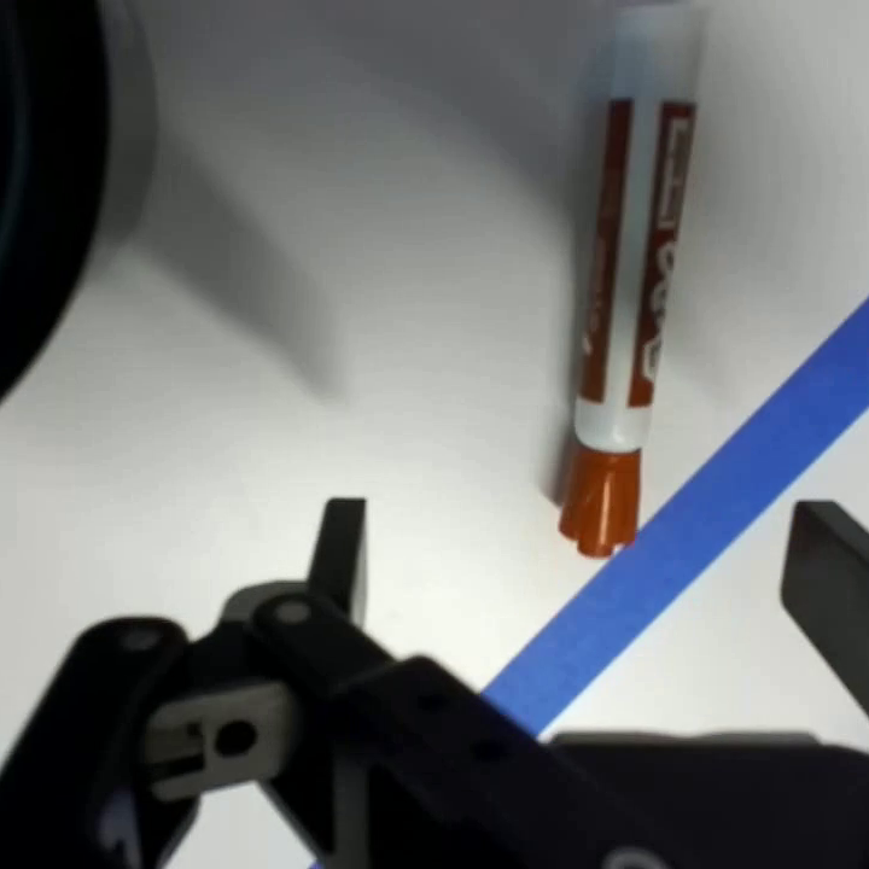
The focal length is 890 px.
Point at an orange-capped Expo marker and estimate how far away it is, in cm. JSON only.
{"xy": [658, 40], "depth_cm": 18.4}
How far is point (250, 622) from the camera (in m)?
0.117
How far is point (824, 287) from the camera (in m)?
0.210
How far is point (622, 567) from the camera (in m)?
0.227
